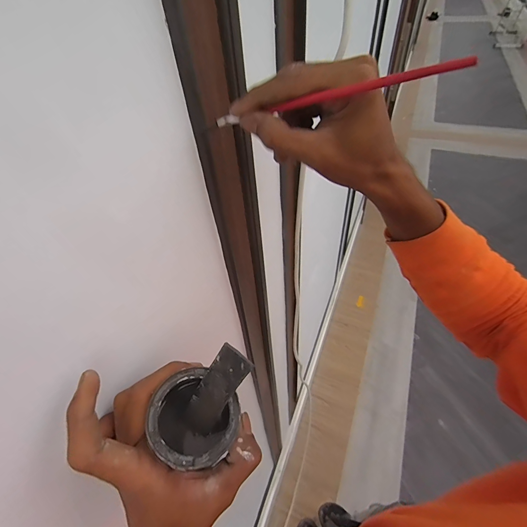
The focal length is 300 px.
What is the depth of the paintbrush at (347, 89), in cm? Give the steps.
Edge pixels: (215, 124), (478, 59)
True size across the view ≈ 19.3 cm
Apparent size = sqrt((478 - 215)^2 + (124 - 59)^2) = 271 px
Distance from the camera = focal length * true size / apparent size = 300 * 19.3 / 271 = 21.4 cm
